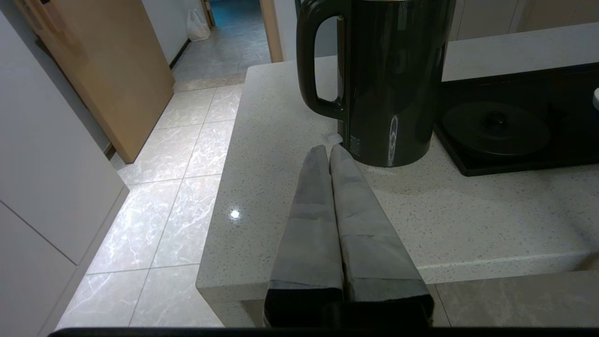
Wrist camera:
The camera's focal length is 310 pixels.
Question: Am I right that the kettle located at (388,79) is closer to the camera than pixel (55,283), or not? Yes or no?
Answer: Yes.

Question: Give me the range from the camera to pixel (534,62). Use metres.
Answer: 0.647 m or so.

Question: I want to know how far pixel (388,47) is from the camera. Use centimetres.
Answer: It's about 35.2 cm away.

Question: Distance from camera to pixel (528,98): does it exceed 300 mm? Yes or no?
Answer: Yes.

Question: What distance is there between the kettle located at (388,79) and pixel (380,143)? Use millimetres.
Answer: Estimated: 95 mm.

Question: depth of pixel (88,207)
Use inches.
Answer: That's 59.9 in.

